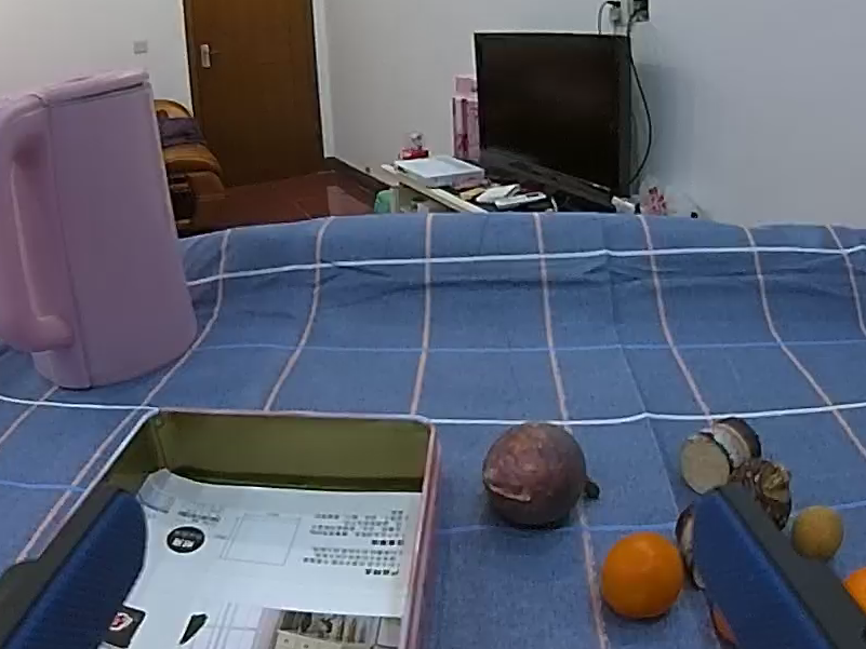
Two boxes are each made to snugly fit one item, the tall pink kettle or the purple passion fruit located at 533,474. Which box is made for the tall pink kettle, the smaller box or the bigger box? the bigger box
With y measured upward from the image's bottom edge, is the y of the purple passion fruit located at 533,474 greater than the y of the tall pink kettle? no
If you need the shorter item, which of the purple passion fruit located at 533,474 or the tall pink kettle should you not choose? the tall pink kettle
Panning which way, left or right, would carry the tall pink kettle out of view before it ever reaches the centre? right
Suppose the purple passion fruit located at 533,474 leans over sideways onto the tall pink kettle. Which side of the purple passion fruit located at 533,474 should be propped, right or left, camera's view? left
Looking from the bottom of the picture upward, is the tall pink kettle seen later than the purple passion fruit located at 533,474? yes
